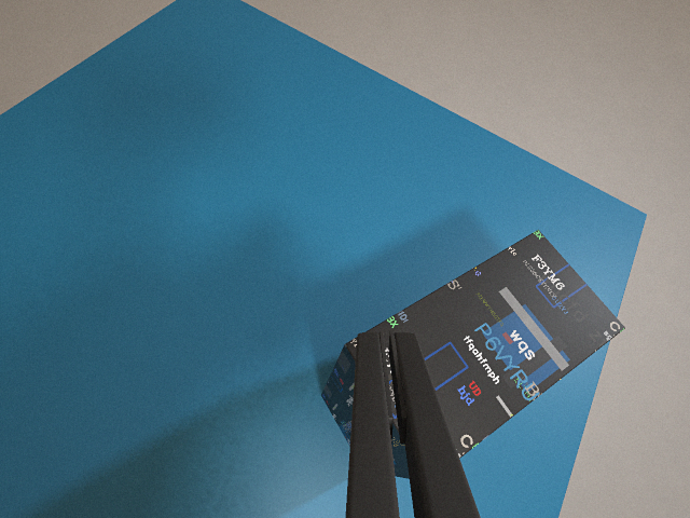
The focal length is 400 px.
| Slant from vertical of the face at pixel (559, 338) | 90° |
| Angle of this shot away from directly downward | 27° |
